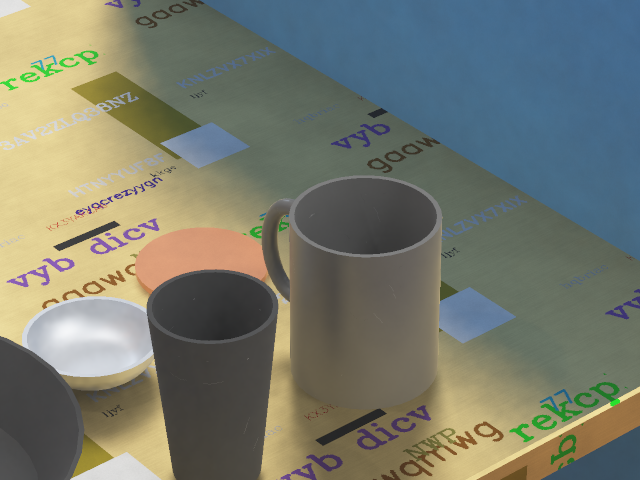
**Is distance camera to the bowl located at (92, 341) smaller than 0.9 meters? Format: JSON**
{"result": false}

**please estimate depth for the cup located at (214, 374)
[m] Format: JSON**
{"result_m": 1.41}

**what's the real distance the mug located at (360, 299) to the cup located at (214, 374)
[m] Format: JSON**
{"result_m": 0.12}

**ok so the surface at (231, 129) and the mug located at (360, 299), which one is further away from the camera in this shot
Format: JSON**
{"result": "surface at (231, 129)"}

